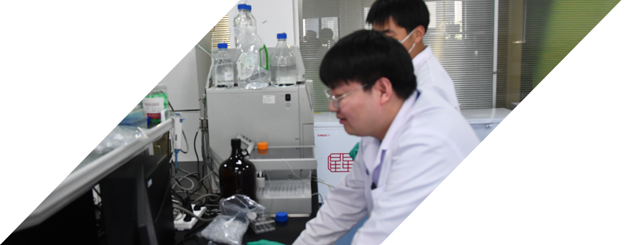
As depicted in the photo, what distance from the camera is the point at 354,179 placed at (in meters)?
1.08

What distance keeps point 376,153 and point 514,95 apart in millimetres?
2895

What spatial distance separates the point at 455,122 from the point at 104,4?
3.31 metres

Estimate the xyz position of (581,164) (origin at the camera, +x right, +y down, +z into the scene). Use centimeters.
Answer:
(204, 32, 294)

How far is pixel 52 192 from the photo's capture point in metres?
0.57

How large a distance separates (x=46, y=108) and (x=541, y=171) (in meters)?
3.20

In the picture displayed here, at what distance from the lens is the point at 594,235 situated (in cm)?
252

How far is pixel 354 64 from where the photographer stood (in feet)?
2.56

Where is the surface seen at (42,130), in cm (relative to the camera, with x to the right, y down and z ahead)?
(-69, 2, 98)

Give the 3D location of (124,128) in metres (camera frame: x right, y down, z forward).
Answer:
(-0.46, 0.01, 0.95)

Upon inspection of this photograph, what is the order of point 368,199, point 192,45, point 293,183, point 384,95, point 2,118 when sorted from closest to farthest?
point 384,95, point 368,199, point 293,183, point 192,45, point 2,118

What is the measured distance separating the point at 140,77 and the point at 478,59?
2904mm

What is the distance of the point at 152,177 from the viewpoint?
0.96 metres

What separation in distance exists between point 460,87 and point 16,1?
374 centimetres

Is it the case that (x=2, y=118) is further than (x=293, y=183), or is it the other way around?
(x=2, y=118)

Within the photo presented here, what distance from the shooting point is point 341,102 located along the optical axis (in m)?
0.83

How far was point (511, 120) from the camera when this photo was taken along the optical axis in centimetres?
286

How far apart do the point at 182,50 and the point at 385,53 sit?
2.23m

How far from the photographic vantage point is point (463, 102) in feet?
11.2

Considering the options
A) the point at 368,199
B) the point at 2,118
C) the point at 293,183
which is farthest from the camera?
the point at 2,118

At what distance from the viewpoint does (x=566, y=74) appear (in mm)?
3348

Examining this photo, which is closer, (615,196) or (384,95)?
(384,95)

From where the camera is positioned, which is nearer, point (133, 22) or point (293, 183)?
point (133, 22)
